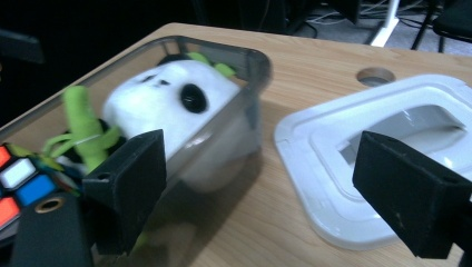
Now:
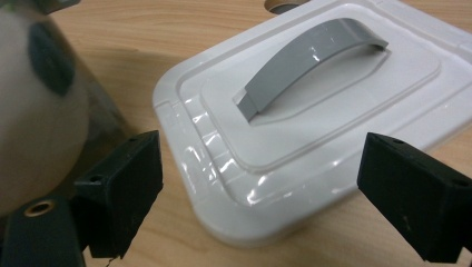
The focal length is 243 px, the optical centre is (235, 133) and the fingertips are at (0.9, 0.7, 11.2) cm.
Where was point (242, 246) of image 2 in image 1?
[343, 247]
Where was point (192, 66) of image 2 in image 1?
[302, 116]
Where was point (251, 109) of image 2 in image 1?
[351, 156]
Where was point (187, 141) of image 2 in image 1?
[302, 171]
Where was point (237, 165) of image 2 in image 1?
[340, 193]
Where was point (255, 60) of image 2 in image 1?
[353, 120]
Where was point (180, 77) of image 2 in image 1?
[294, 123]
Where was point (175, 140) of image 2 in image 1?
[292, 168]
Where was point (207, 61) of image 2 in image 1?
[315, 115]
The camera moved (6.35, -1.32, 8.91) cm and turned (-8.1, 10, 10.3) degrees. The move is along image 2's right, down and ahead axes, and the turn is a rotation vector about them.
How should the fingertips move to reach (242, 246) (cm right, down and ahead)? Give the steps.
In image 1: (343, 247)
Lens distortion: small
Corrected for the turn = (343, 247) rotated by (8.1, -10, -10.3) degrees = (305, 187)
Shift in x = 305 - 242 = 63 px
Pixels from centre = 305 - 235 = 70 px
Depth = (focal length * move right - pixels from centre * move ahead) / shift = (243 * 6.35 - 70 * 8.91) / 63 = (1543.05 - 623.7) / 63 = 919.35 / 63 = 14.6 cm
Right of the camera = (x - centre x) * depth / focal length = (242 - 235) * 14.6 / 243 = 0.4 cm
Down from the camera = (y - centre y) * depth / focal length = (246 - 133) * 14.6 / 243 = 6.8 cm
Offset = (right, down, depth) - fingertips = (0.4, 6.8, 14.6) - (0.9, 0.7, 11.2) = (-0.5, 6.1, 3.4) cm
Between the fingers? no
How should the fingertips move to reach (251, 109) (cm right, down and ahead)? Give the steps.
In image 1: (351, 156)
Lens distortion: small
Corrected for the turn = (351, 156) rotated by (8.1, -10, -10.3) degrees = (302, 105)
Shift in x = 302 - 251 = 51 px
Pixels from centre = 302 - 235 = 67 px
Depth = (focal length * move right - pixels from centre * move ahead) / shift = (243 * 6.35 - 67 * 8.91) / 51 = (1543.05 - 596.97) / 51 = 946.08 / 51 = 18.6 cm
Right of the camera = (x - centre x) * depth / focal length = (251 - 235) * 18.6 / 243 = 1.2 cm
Down from the camera = (y - centre y) * depth / focal length = (109 - 133) * 18.6 / 243 = -1.8 cm
Offset = (right, down, depth) - fingertips = (1.2, -1.8, 18.6) - (0.9, 0.7, 11.2) = (0.3, -2.5, 7.4) cm
Between the fingers? no
